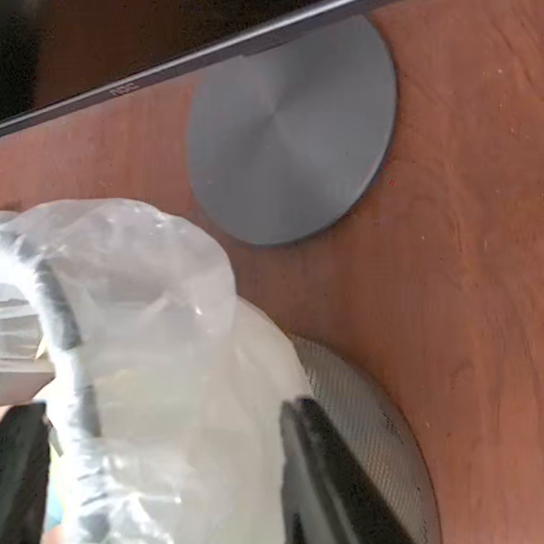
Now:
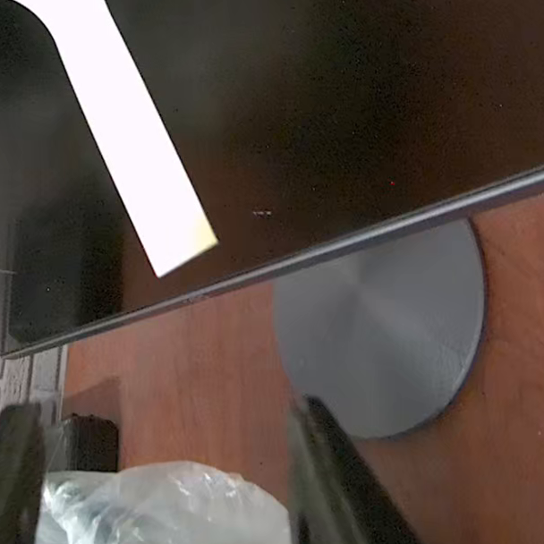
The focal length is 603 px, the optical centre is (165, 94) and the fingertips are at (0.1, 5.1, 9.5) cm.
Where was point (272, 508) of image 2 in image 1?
[203, 238]
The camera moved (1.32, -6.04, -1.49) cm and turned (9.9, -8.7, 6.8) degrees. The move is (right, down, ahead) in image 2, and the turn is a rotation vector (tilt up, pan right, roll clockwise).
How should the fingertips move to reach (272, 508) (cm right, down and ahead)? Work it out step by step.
Match in image 1: (203, 238)
Lens distortion: small, but non-square pixels can throw off triangulation
Depth by eye: about 22.8 cm
Right of the camera: about 4.1 cm
Down from the camera: about 14.6 cm
From the fingertips = (right, down, depth) - fingertips = (4.1, 14.6, 22.8) - (0.1, 5.1, 9.5) = (4.0, 9.5, 13.3) cm
Between the fingers? no
